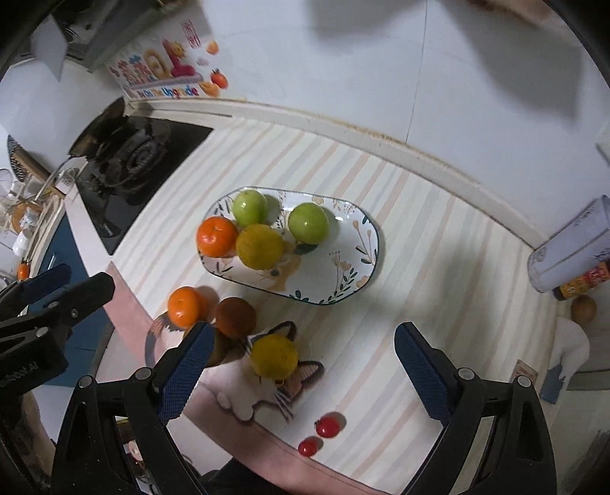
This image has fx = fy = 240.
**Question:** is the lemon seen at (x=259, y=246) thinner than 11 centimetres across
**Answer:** Yes.

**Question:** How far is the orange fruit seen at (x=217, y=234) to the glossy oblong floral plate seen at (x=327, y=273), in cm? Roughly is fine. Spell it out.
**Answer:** Sixteen centimetres.

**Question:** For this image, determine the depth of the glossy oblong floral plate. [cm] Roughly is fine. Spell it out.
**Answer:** Thirty-three centimetres.

